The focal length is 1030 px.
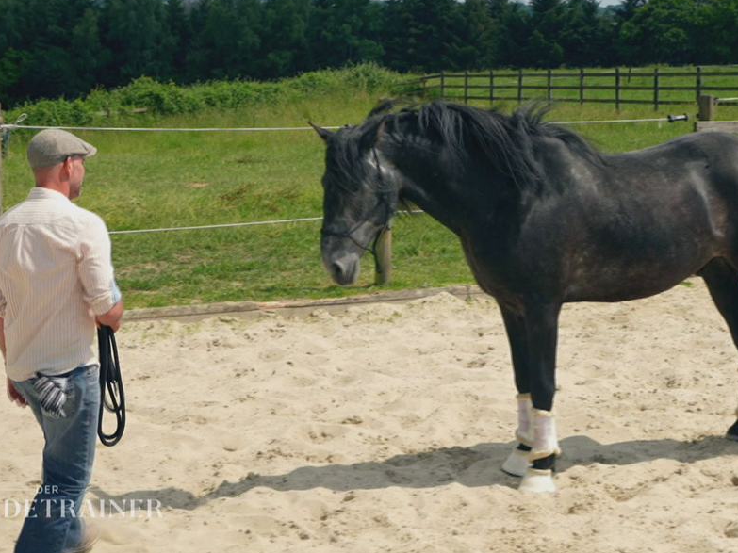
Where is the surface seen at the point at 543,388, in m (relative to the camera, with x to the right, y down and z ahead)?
(0.74, 0.48, 4.36)

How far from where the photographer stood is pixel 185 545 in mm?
3953

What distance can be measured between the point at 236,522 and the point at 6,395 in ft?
7.30

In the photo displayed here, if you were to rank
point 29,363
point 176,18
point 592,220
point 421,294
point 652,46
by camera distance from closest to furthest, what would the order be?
point 29,363 → point 592,220 → point 421,294 → point 652,46 → point 176,18

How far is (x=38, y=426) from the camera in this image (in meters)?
5.28

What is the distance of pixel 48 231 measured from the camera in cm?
326

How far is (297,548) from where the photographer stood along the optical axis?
152 inches

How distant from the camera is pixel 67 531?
3.52 m

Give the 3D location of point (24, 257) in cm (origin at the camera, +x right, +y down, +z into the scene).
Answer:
(-107, -6, 328)

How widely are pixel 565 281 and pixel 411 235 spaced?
19.4 feet

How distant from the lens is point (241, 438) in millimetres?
5104

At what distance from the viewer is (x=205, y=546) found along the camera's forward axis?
3.94 meters

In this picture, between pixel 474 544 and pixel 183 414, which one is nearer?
pixel 474 544

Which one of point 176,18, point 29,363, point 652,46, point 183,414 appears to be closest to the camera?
point 29,363

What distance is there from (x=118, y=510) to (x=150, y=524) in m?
0.21

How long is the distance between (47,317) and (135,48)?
59.2 metres

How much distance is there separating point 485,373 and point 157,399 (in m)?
1.83

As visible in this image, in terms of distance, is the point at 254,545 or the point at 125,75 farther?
the point at 125,75

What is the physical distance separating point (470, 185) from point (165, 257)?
17.8ft

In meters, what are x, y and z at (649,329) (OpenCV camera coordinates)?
(1.85, 0.35, 6.67)

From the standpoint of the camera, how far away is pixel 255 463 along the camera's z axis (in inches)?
190

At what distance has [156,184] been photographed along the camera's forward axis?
14.9m

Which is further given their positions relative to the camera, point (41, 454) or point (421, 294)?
point (421, 294)
